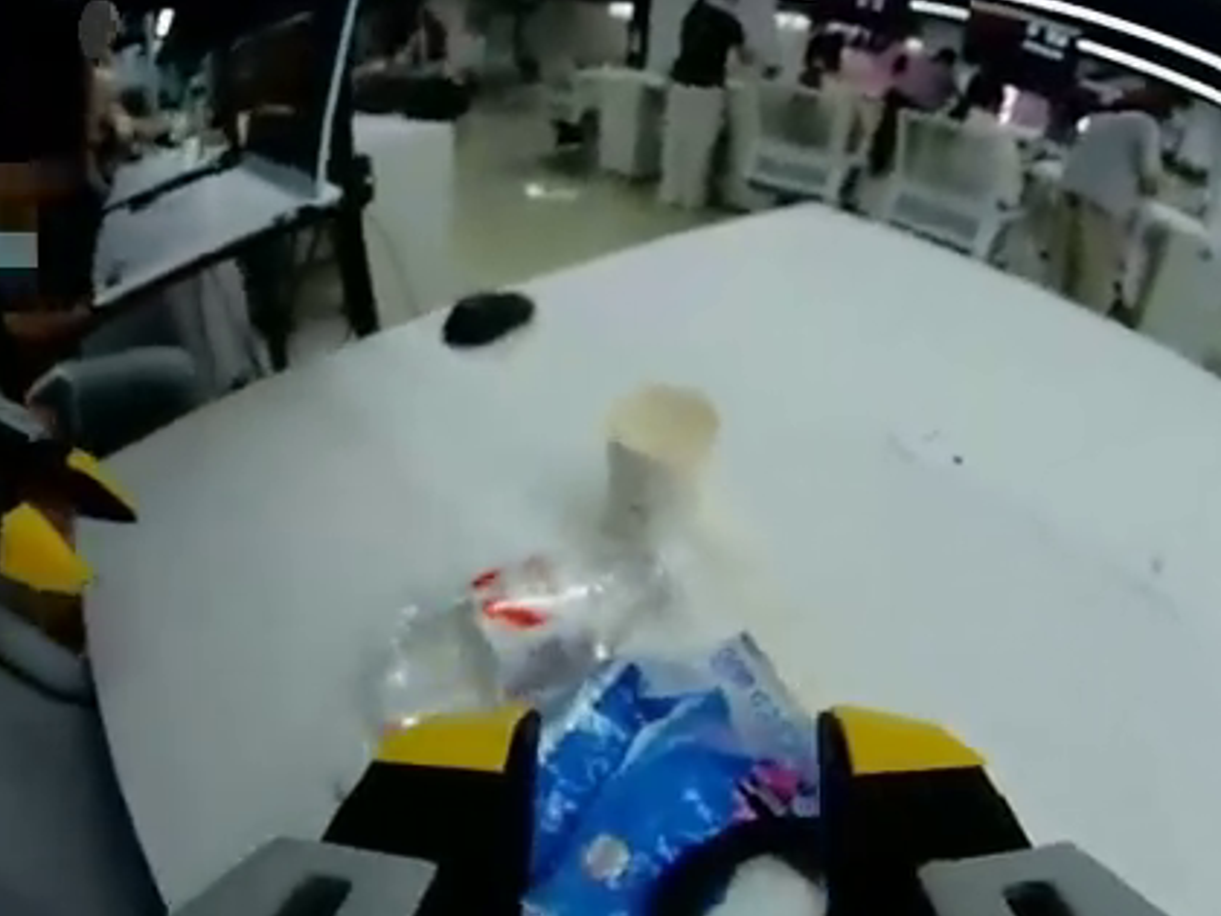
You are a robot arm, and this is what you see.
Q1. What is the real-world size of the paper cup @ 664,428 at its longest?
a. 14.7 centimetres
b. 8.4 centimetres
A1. b

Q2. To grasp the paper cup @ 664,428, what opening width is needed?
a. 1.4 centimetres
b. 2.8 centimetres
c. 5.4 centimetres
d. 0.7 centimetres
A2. c

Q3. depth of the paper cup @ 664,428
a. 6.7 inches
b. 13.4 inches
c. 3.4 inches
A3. b

